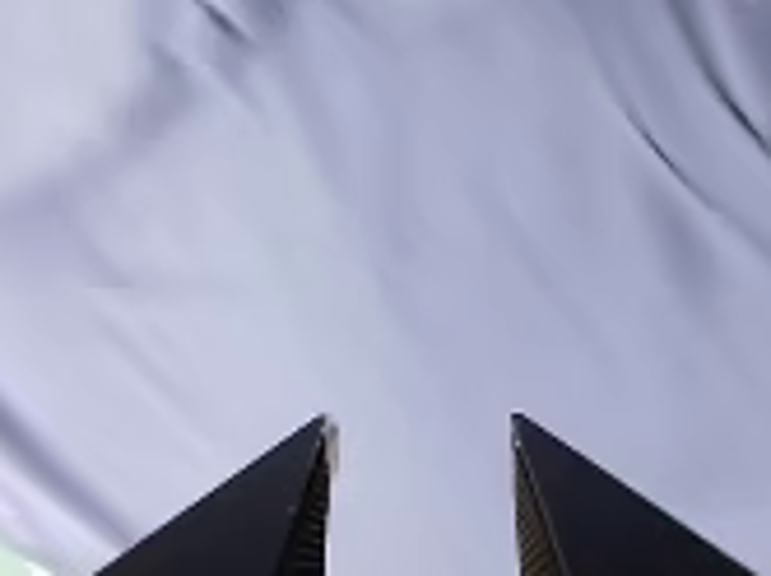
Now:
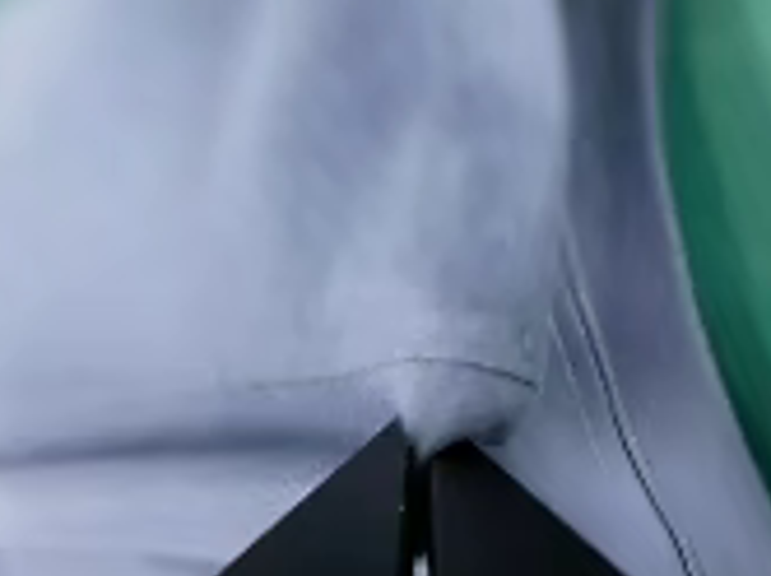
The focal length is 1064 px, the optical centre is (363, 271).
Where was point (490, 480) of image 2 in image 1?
on the gripper
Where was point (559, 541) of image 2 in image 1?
on the gripper
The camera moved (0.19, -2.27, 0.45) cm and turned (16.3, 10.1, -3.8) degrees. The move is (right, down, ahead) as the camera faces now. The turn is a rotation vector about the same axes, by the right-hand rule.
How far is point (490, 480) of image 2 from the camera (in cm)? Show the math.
Same point in image 1: it moves with the camera, so can't triangulate
Depth by eye ≈ 16.3 cm
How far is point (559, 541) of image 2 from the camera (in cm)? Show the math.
Same point in image 1: it moves with the camera, so can't triangulate
Depth by eye ≈ 14.2 cm
